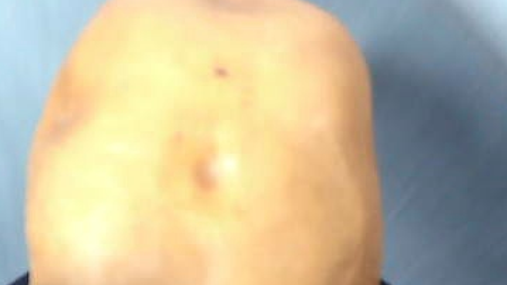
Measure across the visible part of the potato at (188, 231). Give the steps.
Real size ≈ 5.5 cm
Edge pixels: (25, 227), (379, 237)
Size in pixels = √((379 − 25)² + (237 − 227)²) = 354 px
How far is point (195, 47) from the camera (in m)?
0.093
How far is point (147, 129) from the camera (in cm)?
8.8
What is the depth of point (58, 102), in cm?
10.0
